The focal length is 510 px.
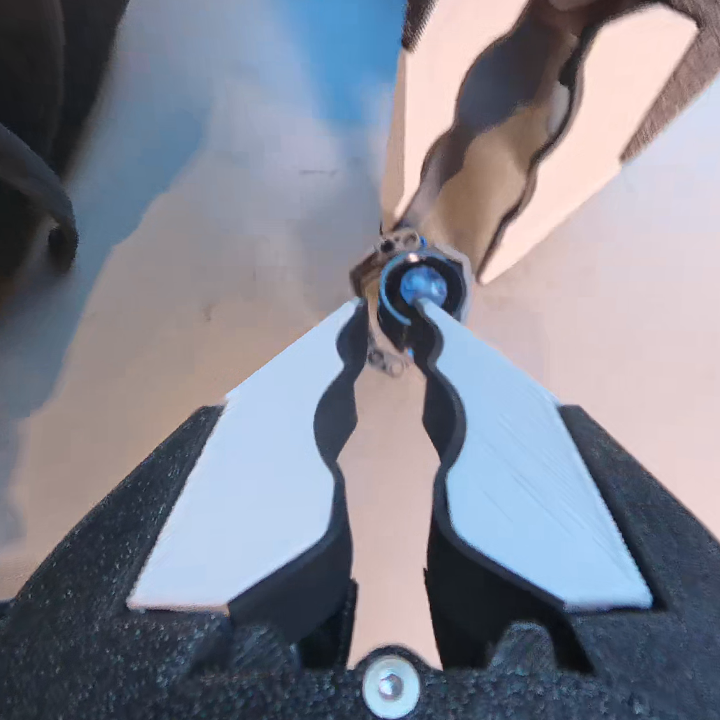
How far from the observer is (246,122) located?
0.221m

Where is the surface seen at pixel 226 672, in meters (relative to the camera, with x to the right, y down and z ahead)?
(-0.016, 0.038, 0.064)

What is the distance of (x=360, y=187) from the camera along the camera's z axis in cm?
21.7

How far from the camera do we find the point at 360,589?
195mm

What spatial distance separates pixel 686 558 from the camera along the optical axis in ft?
0.215

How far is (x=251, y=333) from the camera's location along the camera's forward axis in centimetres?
20.9

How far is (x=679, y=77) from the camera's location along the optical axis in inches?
5.68

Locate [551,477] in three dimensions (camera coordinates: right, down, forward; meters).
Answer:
(0.030, 0.018, 0.078)

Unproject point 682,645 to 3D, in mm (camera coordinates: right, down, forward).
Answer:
(37, 33, 57)

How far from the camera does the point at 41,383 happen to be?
20.6cm

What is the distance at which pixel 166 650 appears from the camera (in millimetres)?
60

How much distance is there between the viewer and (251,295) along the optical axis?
211 mm
